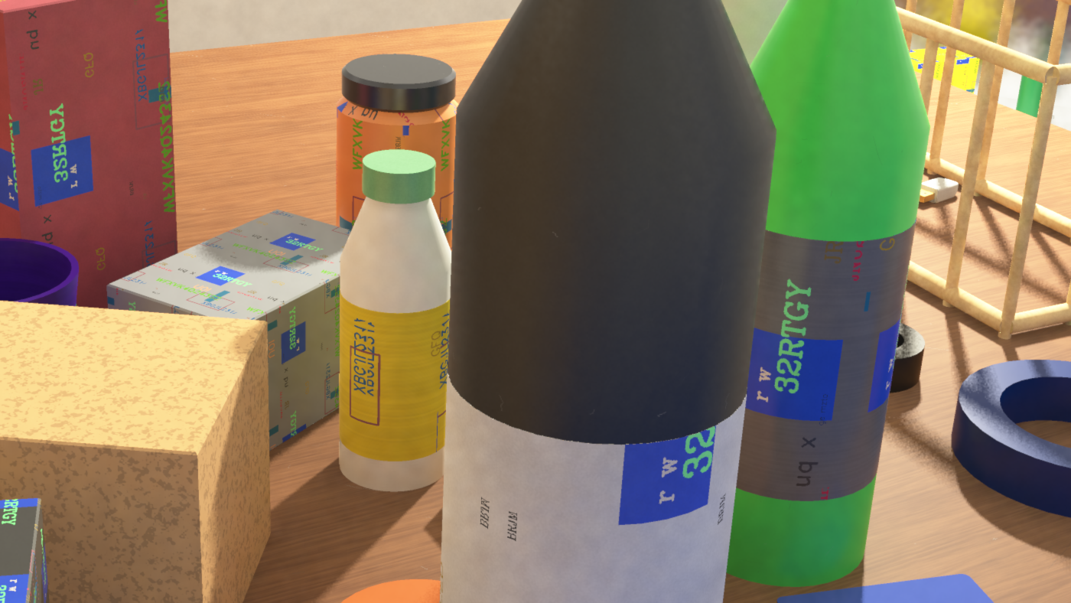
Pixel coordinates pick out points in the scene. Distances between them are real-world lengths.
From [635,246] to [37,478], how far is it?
9.58 inches

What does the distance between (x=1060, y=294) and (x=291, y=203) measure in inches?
18.26

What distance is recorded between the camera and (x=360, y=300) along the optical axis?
2.249 feet

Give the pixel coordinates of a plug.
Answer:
(938, 190)

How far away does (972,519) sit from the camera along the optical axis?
72.1 cm

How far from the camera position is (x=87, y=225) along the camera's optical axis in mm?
764

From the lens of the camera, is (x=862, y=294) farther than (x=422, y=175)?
No

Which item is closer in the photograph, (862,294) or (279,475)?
(862,294)

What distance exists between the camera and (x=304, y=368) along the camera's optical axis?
0.751m

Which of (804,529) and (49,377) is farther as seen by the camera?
(804,529)

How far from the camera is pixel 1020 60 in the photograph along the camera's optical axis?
33.57 inches

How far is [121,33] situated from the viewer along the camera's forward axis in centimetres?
74.6

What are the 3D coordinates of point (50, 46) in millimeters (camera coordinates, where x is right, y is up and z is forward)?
(-211, 111, 719)

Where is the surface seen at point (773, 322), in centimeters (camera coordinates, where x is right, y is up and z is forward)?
(8.9, -0.8, 62.3)

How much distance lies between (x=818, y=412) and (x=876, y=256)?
0.066 meters

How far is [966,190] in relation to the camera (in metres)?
0.905

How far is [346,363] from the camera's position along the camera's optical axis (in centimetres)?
70.4

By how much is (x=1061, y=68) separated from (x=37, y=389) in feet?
1.745
